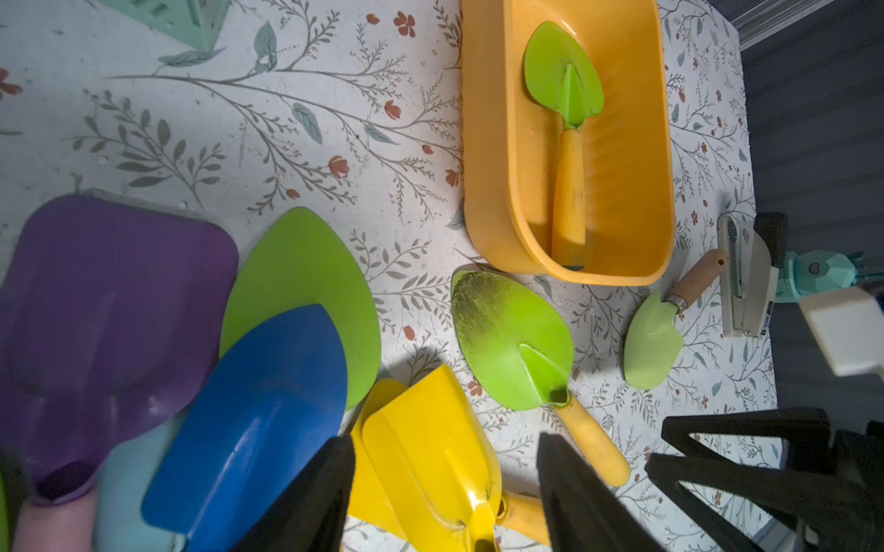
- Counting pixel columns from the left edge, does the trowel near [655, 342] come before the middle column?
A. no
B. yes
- A.
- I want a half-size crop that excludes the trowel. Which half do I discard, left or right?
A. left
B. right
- B.
